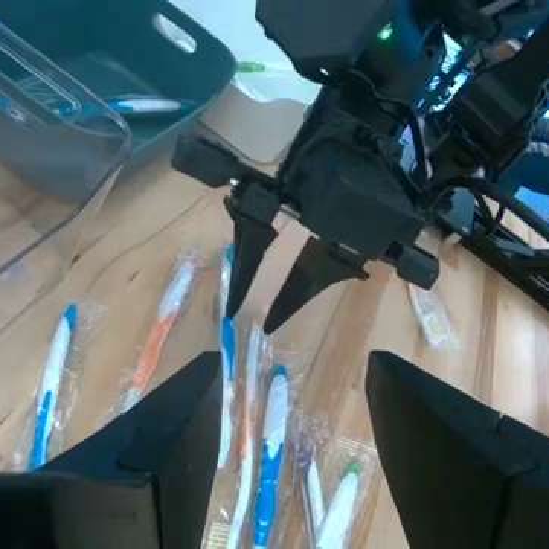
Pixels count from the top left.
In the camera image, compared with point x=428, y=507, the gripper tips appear higher.
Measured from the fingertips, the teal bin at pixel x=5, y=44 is 0.26 m away.
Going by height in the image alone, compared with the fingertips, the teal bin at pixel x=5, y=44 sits higher.
